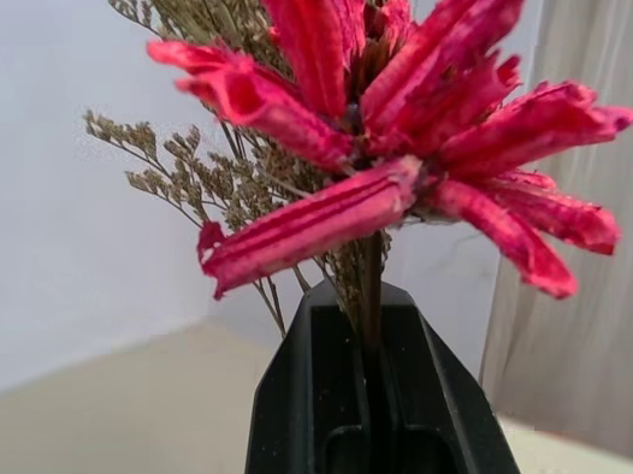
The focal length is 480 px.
* **pixel x=474, y=21 camera distance (m):** 0.07
* **pixel x=361, y=363 z-depth (m):** 0.07
* **pixel x=415, y=34 camera range (m):** 0.07
